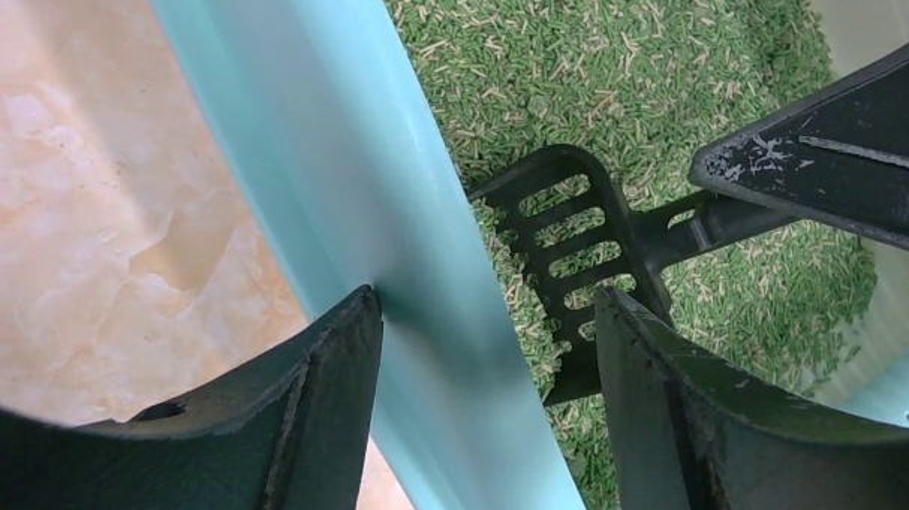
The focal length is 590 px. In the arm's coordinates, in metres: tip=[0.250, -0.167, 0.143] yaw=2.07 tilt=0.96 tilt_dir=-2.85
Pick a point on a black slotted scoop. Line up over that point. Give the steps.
Black slotted scoop: pixel (650, 241)
Spot straight below the gripper: (490, 301)
Error right in the image ~ 0.083 m
Error up in the image ~ 0.019 m
Image right, in the arm's axes = (cos(yaw), sin(yaw)) = (cos(2.07), sin(2.07)) = (-0.479, 0.878)
Image up, in the arm's axes = (-sin(yaw), cos(yaw)) = (-0.878, -0.479)
Move = error right * image right + error up * image up = 0.083 * (-0.479, 0.878) + 0.019 * (-0.878, -0.479) = (-0.056, 0.064) m
New position = tip + move = (0.250, -0.167) + (-0.056, 0.064) = (0.194, -0.103) m
Length of the move = sqrt((-0.056)**2 + 0.064**2) = 0.085 m
Lined up before moving (within 0.02 m)? 0.085 >= 0.02, so no
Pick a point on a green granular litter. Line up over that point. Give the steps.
Green granular litter: pixel (617, 12)
Spot straight below the gripper: (490, 301)
Error right in the image ~ 0.092 m
Error up in the image ~ 0.130 m
Image right, in the arm's axes = (cos(yaw), sin(yaw)) = (cos(2.07), sin(2.07)) = (-0.479, 0.878)
Image up, in the arm's axes = (-sin(yaw), cos(yaw)) = (-0.878, -0.479)
Move = error right * image right + error up * image up = 0.092 * (-0.479, 0.878) + 0.130 * (-0.878, -0.479) = (-0.158, 0.019) m
New position = tip + move = (0.250, -0.167) + (-0.158, 0.019) = (0.092, -0.148) m
Length of the move = sqrt((-0.158)**2 + 0.019**2) = 0.159 m
Lined up before moving (within 0.02 m)? 0.159 >= 0.02, so no
